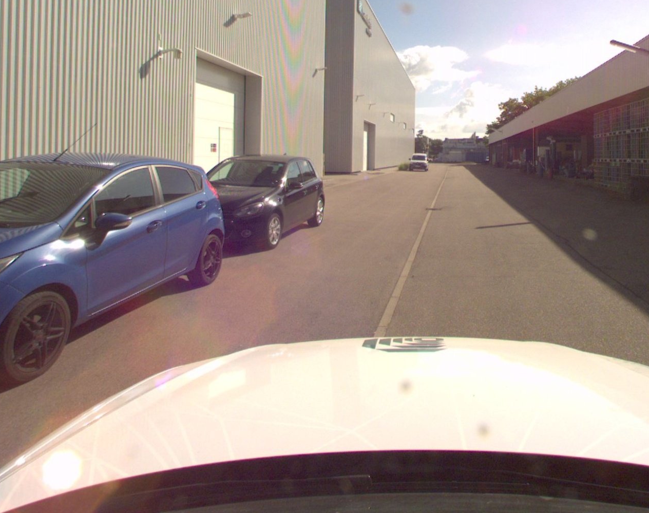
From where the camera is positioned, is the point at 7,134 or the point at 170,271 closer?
the point at 170,271

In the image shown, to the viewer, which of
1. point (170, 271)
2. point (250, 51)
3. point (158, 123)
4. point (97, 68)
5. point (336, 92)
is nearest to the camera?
point (170, 271)

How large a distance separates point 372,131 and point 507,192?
28.9m

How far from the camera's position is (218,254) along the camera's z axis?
6.26 meters

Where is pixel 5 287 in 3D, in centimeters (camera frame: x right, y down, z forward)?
(-193, 14, 351)

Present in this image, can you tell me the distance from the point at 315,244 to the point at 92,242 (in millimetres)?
4980

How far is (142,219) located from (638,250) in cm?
688

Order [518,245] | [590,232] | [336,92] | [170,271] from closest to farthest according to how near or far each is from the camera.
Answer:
[170,271] < [518,245] < [590,232] < [336,92]

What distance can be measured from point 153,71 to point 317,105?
49.2 ft

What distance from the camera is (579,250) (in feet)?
24.7

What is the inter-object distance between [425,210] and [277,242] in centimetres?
741

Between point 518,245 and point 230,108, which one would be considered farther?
point 230,108

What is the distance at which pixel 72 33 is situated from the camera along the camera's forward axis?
989 cm

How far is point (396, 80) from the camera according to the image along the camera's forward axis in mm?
60725

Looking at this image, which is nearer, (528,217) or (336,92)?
(528,217)

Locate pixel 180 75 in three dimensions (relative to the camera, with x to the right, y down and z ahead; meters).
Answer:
(-3.88, -4.88, 13.55)

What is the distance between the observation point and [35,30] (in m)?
9.08

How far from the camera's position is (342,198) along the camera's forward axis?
689 inches

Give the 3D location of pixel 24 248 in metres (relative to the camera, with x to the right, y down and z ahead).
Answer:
(-1.93, -0.09, 3.66)

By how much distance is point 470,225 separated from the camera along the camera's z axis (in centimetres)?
1096

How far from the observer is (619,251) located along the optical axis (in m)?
7.22

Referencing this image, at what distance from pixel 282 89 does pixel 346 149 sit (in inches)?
624

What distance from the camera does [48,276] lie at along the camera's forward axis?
3762mm
